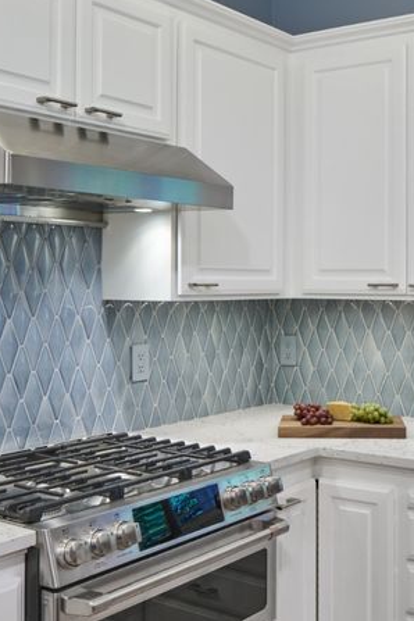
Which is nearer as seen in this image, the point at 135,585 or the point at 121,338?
the point at 135,585

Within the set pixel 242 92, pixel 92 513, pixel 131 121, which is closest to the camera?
pixel 92 513

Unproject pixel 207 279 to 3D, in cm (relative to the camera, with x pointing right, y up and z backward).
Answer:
(0, 10, -295)

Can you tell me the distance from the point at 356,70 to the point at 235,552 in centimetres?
179

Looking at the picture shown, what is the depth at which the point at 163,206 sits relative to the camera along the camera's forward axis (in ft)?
9.04

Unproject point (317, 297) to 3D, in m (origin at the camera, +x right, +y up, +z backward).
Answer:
(0.41, 0.05, -3.37)

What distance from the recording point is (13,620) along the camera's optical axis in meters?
1.87

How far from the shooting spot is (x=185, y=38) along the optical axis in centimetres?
284

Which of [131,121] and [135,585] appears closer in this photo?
[135,585]

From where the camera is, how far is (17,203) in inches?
100

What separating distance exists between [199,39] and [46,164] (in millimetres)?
1024

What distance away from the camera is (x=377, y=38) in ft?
10.6

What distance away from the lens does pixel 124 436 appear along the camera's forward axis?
9.57ft

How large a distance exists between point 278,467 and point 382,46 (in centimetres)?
152

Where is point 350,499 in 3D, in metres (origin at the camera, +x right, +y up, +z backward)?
(0.46, -0.60, -2.90)

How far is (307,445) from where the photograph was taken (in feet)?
9.69

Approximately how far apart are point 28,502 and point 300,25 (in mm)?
2542

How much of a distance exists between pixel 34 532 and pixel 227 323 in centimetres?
181

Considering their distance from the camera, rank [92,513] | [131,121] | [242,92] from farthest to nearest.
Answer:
[242,92] > [131,121] > [92,513]

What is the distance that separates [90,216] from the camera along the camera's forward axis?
2.88m

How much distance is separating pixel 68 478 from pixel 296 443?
0.92 meters

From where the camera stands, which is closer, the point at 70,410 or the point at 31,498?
the point at 31,498

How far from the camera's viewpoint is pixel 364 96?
3254mm
